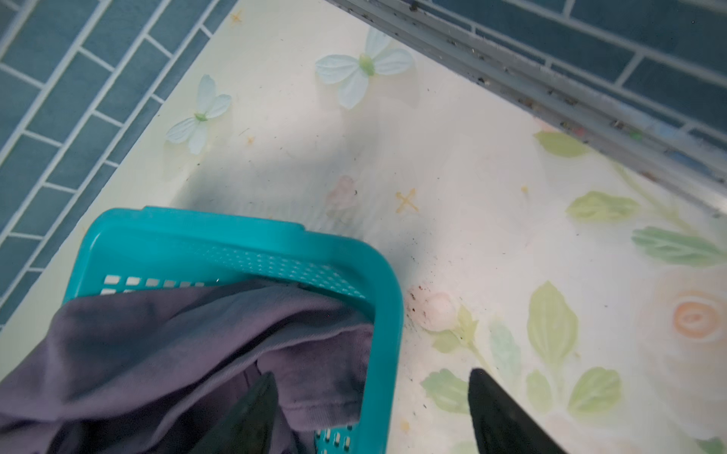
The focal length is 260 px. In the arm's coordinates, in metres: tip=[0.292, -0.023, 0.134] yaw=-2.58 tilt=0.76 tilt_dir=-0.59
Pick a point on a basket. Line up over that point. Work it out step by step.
Basket: pixel (150, 248)
Going straight down, the gripper lands at: (389, 360)
Error right in the picture ≈ -0.202 m
Error up in the picture ≈ 0.061 m
Picture right, in the arm's axes = (cos(yaw), sin(yaw)) = (cos(-2.58), sin(-2.58)) = (-0.846, -0.533)
Picture up, in the arm's axes = (-sin(yaw), cos(yaw)) = (0.533, -0.846)
Move = error right × picture right + error up × picture up = -0.202 × (-0.846, -0.533) + 0.061 × (0.533, -0.846) = (0.203, 0.056) m
Target = tip + move = (0.292, -0.023) + (0.203, 0.056) = (0.495, 0.033) m
Length of the move = √(0.203² + 0.056²) = 0.211 m
Lined up before moving (within 0.02 m)? 0.211 ≥ 0.02, so no
